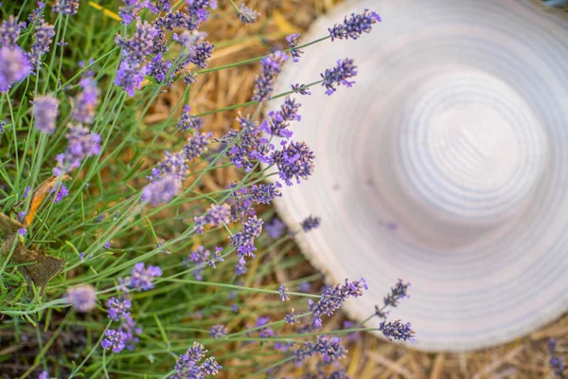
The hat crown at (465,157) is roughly 16.1 cm across.
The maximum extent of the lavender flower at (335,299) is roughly 4.6 cm.
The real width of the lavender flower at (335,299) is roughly 1.7 cm.
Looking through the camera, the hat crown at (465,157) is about 88.6 cm away.
